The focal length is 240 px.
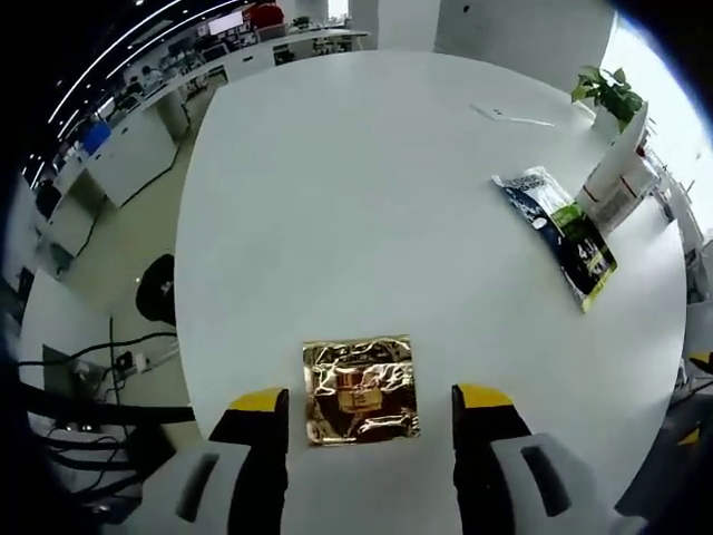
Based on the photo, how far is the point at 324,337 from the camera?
13.2 centimetres

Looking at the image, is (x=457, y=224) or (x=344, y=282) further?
(x=457, y=224)

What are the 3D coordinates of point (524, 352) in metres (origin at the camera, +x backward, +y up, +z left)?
(-0.126, -0.047, -0.104)

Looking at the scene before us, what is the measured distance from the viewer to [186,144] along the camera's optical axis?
1.54 m

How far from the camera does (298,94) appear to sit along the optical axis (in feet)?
0.94

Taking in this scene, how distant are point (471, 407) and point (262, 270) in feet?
0.48

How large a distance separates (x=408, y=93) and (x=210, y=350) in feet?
1.37

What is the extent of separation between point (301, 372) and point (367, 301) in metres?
0.06

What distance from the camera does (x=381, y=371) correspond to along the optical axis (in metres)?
0.12

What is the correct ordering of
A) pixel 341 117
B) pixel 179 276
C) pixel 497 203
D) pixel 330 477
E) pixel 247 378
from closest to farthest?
pixel 330 477 < pixel 247 378 < pixel 179 276 < pixel 497 203 < pixel 341 117

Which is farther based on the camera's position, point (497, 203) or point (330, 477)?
point (497, 203)

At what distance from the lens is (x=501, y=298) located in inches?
5.58

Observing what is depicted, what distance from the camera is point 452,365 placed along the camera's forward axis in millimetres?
125

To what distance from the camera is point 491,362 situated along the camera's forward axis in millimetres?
124

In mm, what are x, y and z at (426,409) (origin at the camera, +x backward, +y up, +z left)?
(-114, -71, -33)

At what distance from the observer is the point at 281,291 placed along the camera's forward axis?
0.469 feet

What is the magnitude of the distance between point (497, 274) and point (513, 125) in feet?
1.00

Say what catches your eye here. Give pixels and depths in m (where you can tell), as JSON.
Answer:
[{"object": "dark packet", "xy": [560, 233], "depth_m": 0.164}, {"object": "white tube", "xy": [616, 167]}, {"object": "table", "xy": [368, 212], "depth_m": 0.170}, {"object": "gold sachet", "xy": [361, 391], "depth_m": 0.119}]
